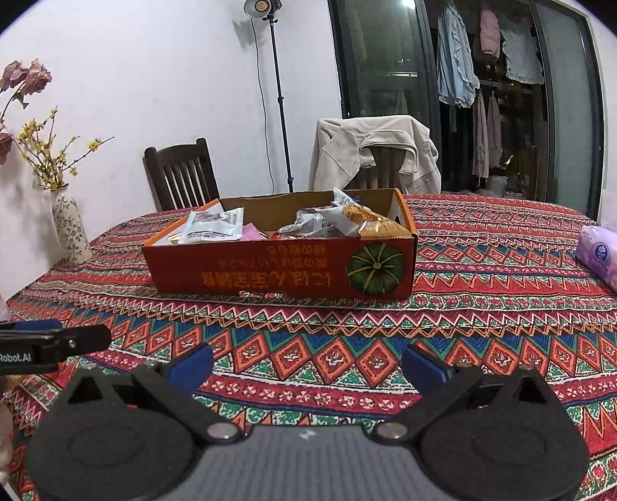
- Is the flowered vase near 71,231 further back in the scene than the lamp stand near 280,99? True or false?
- false
- What depth does the camera see the shallow orange cardboard box near 277,272 at?
- 29.9 cm
- I want to know how far the flowered vase near 71,231 is from the lamp stand near 280,99.
- 155.9 cm
- Find the depth of point 393,339.
- 23.1 cm
- distance the jacket-draped chair near 376,154 and point 229,217
- 97.0 cm
- 50 cm — is the jacket-draped chair near 376,154 closer than that to the camera? True or false?
- false
- Out of point 236,187 and point 229,217, which one is the farther away?
- point 236,187
- What's the distance from my viewpoint to point 322,301?
- 29.7 cm
